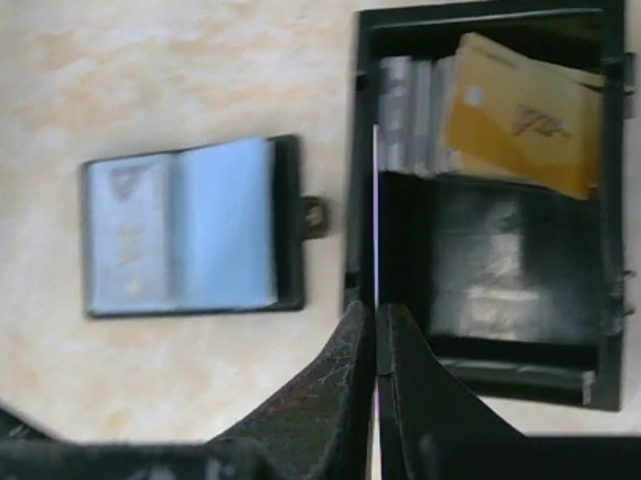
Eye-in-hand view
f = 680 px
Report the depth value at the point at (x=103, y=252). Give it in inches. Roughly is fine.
~18 inches.
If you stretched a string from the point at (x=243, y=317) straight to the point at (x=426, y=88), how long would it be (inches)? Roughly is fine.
~7 inches.
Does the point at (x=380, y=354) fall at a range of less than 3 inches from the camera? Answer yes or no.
No.
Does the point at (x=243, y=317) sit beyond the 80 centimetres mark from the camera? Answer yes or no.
No.
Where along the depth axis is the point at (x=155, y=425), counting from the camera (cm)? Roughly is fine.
~44 centimetres.
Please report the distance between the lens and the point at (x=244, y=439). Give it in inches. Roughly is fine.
~3 inches.
